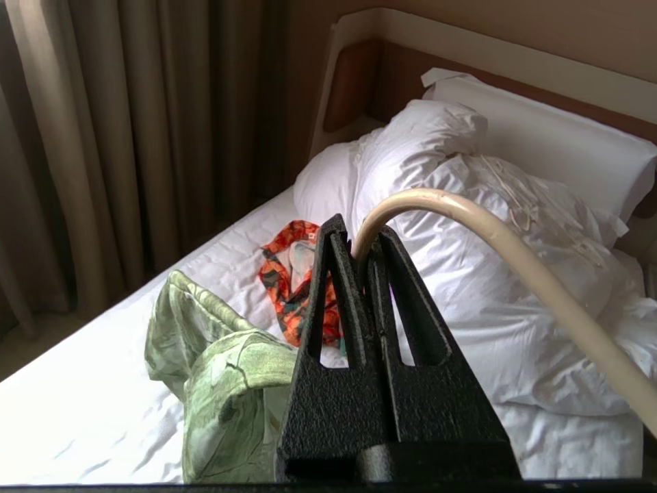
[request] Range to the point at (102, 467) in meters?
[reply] 0.77
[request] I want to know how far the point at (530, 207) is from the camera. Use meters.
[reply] 1.07
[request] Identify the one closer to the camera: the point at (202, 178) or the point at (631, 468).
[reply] point at (631, 468)
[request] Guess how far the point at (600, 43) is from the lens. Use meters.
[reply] 1.33
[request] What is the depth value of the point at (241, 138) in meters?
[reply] 2.06
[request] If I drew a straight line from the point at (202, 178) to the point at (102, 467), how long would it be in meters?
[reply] 1.41
